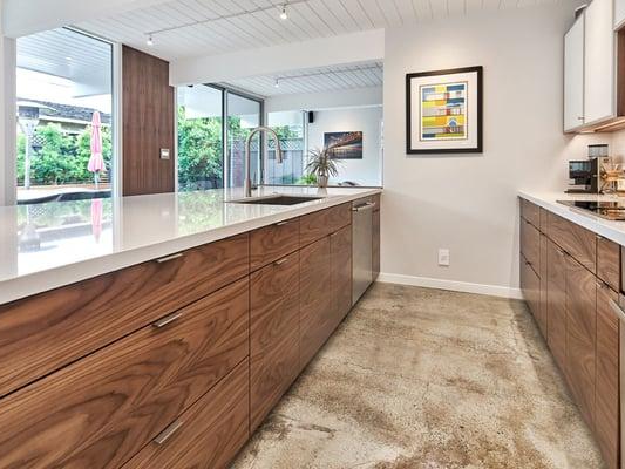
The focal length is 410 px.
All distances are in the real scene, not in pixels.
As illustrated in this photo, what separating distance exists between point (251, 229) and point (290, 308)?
1.67 feet

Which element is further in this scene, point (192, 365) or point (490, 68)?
point (490, 68)

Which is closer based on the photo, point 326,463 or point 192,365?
point 192,365

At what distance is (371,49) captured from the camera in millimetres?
3700

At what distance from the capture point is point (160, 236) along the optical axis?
101 cm

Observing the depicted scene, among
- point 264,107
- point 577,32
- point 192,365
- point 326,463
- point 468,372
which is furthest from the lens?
point 264,107

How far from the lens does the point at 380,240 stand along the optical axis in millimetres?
3775

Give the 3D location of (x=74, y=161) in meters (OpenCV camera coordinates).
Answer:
(-2.34, -0.72, 4.14)

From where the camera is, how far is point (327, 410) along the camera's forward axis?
1719mm

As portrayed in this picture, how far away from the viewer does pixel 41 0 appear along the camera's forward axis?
3094 millimetres

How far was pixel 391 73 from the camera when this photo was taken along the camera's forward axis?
3.60 m

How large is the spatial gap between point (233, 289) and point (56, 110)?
3.67 meters

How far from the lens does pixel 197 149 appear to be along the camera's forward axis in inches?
221

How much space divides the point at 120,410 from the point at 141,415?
71 mm

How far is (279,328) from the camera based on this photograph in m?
1.64

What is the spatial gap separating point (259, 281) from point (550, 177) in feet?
8.91

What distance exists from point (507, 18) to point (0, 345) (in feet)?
12.3

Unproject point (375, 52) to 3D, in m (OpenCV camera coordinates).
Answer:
(0.57, -1.63, 3.68)

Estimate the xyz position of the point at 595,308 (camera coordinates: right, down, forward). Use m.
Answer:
(0.94, 0.25, 1.34)

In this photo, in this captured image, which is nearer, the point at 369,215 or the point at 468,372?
the point at 468,372

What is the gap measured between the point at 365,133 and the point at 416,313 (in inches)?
224

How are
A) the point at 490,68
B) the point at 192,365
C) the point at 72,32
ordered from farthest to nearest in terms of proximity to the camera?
the point at 72,32, the point at 490,68, the point at 192,365

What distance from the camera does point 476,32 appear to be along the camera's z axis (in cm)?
329
